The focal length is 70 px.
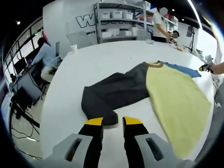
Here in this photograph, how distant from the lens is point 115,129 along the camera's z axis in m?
0.15

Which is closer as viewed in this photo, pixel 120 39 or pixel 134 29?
pixel 134 29

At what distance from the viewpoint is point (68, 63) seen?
44.5 centimetres

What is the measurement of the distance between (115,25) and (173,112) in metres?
2.80

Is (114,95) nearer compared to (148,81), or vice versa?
(114,95)

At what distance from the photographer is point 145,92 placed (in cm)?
21.2

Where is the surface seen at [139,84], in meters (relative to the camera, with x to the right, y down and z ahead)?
(0.087, 0.001, 0.238)

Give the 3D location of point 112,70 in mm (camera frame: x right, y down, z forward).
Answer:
(-4, -57, 324)

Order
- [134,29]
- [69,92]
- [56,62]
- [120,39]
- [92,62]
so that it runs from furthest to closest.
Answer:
[120,39]
[134,29]
[56,62]
[92,62]
[69,92]

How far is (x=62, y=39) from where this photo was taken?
1589 mm

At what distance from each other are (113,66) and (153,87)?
0.677ft

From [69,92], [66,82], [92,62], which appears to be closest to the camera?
[69,92]

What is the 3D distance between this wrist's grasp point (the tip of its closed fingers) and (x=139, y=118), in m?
0.08

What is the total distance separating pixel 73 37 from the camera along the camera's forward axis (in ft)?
2.46

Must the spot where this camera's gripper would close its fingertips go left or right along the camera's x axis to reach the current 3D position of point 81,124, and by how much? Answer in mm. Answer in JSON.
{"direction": "left", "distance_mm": 78}

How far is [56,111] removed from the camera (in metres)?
0.18

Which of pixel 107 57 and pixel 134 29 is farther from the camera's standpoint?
pixel 134 29

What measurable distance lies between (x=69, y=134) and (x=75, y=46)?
2.433 feet

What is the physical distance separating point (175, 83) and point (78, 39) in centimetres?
115.7

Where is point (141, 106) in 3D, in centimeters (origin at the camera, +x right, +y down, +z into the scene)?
(7.7, 6.1, 18.8)

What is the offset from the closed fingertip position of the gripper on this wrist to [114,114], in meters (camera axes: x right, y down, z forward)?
(0.005, 0.020, 0.039)

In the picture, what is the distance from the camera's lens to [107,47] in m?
0.66

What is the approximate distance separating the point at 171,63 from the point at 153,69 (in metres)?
0.24

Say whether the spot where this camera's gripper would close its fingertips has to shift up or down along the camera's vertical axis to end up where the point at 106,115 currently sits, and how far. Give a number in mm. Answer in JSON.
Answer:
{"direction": "down", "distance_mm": 22}

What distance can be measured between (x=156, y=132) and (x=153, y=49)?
2.332 ft

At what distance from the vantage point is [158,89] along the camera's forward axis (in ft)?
0.71

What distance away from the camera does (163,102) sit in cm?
17.8
